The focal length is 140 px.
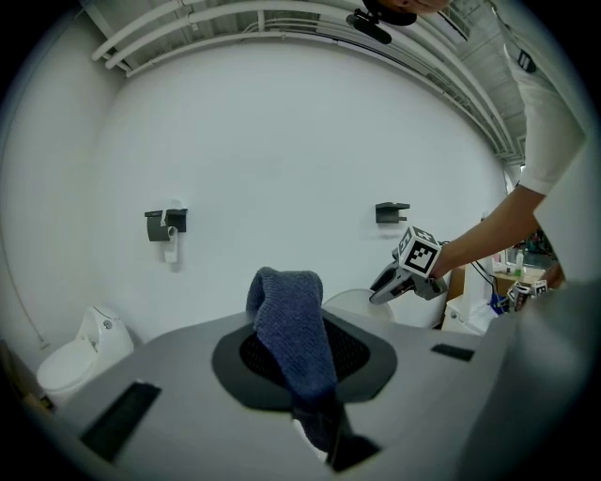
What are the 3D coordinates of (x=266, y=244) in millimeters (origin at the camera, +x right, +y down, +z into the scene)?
(-150, 24, 627)

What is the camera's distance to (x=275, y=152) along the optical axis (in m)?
0.604

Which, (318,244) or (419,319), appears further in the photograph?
(419,319)

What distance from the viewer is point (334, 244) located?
674 mm

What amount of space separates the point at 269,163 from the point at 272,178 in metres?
0.077

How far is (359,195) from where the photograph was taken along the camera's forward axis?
26.70 inches

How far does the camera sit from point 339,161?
0.652 meters

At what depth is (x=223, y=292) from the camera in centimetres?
61.0

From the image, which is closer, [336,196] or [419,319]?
[336,196]

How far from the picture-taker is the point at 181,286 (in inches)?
22.61

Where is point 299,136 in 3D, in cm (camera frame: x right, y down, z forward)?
(-0.2, -51.0, 61.4)

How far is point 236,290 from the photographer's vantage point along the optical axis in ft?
2.032

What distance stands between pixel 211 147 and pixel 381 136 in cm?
95.2

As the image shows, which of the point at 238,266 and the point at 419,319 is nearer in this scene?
the point at 238,266

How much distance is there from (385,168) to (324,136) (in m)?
0.391

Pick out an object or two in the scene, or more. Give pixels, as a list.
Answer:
- cloth [286, 315]

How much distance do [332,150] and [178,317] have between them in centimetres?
120.7

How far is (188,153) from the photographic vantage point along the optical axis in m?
0.533
